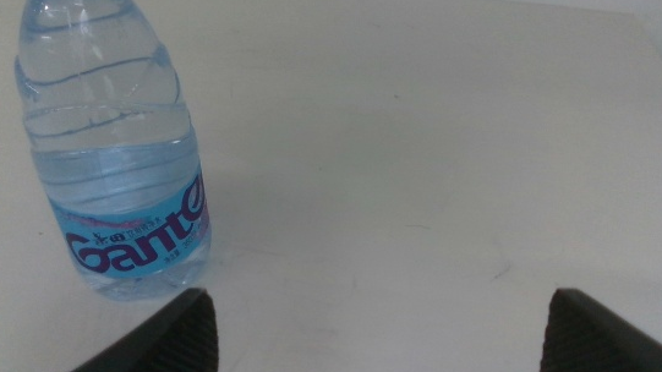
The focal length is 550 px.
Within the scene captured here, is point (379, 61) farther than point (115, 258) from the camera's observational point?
Yes

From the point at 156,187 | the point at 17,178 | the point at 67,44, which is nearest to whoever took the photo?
the point at 67,44

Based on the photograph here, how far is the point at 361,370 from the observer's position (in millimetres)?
244

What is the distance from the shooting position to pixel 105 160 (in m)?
0.215

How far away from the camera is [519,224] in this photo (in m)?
0.314

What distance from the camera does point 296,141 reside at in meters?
0.374

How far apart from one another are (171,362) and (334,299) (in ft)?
0.598

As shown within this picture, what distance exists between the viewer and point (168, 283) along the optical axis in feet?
0.873

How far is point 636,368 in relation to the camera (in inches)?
3.24

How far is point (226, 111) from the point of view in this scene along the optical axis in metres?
0.398

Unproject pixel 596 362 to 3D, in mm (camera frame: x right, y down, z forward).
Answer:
(46, 30, 94)

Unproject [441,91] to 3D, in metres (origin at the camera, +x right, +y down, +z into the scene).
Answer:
(0.086, -0.074, 0.427)

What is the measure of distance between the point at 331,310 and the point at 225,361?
0.175ft

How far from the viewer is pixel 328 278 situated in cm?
28.3

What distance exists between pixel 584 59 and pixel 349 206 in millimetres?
286

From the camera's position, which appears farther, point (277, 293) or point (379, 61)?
point (379, 61)

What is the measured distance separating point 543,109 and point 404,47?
0.448 ft

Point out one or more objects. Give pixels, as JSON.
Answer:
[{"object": "water bottle", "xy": [118, 141]}]
